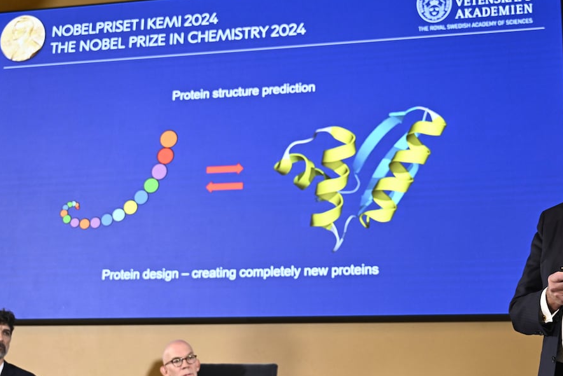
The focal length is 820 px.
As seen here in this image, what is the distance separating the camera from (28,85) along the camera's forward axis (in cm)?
490

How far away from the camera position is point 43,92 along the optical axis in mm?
4860

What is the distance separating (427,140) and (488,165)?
338 mm

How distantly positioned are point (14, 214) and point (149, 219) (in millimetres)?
810

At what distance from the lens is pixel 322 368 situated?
418 centimetres

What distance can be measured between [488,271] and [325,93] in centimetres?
128

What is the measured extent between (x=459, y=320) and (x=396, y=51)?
4.80 feet

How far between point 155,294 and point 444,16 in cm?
213

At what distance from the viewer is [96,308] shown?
4440mm

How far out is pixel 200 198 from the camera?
448 cm

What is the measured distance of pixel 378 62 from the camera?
4.42 metres

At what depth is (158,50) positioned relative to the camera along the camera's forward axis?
477cm

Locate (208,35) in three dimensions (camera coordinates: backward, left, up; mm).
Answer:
(-4730, 413, 858)

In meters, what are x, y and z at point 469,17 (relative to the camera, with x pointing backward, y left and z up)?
(-4.38, -0.99, 0.90)

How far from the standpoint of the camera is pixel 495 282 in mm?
4003

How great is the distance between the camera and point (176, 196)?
14.8ft

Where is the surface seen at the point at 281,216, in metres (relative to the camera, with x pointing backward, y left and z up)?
(-4.35, 0.00, -0.15)

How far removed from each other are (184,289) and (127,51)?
1442mm
